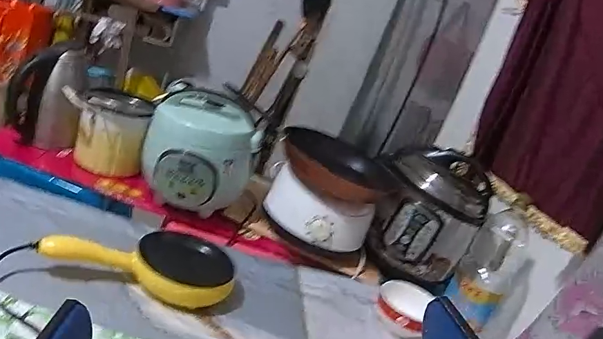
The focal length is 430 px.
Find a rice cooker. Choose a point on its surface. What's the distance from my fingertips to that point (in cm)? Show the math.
Where the fingertips would meet: pixel (257, 296), depth ≈ 13.1 cm
Rice cooker: pixel (197, 157), depth ≈ 73.8 cm
Ahead = object depth − fingertip depth = 73.8 − 13.1 = 60.7 cm
Right of the fingertips ≈ -10.5 cm
Down from the fingertips ≈ -8.4 cm
Straight-line distance = √(ahead² + right² + down²) = √(60.7² + (-10.5)² + (-8.4)²) = 62.2 cm
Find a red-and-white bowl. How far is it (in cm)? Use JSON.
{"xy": [405, 309], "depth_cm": 65.5}
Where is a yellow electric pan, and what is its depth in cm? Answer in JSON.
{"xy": [187, 268], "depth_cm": 58.9}
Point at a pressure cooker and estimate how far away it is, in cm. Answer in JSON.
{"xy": [436, 212], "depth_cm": 80.1}
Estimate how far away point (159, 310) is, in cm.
54.4
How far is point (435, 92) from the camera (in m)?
2.25
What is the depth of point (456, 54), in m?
2.16
